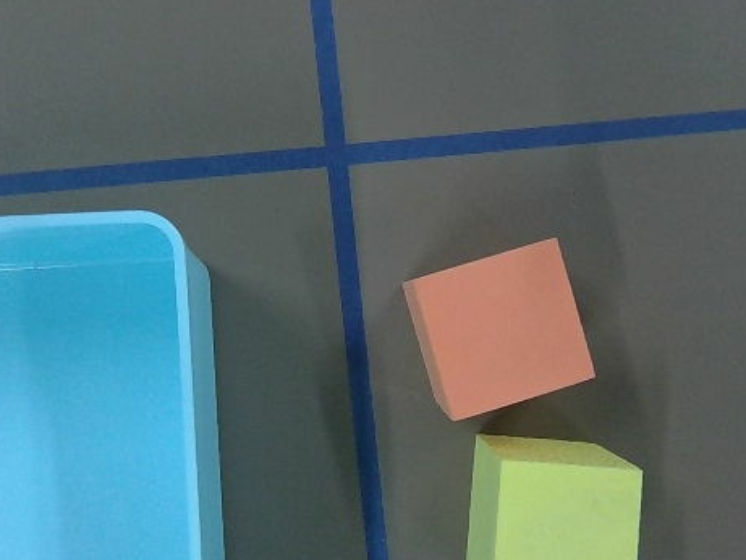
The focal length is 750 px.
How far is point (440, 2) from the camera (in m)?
0.364
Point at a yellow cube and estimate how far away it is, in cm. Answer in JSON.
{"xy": [555, 504], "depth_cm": 31.1}
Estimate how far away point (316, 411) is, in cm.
36.3
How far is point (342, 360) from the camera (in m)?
0.363
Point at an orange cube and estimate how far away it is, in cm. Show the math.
Location: (497, 326)
Opposite edges: (479, 261), (520, 401)
Apparent size = sqrt((520 - 479)^2 + (401 - 261)^2) = 146 px
Physical size ≈ 6.0 cm
Depth = focal length * physical size / apparent size = 750 * 6.0 / 146 = 30.8 cm
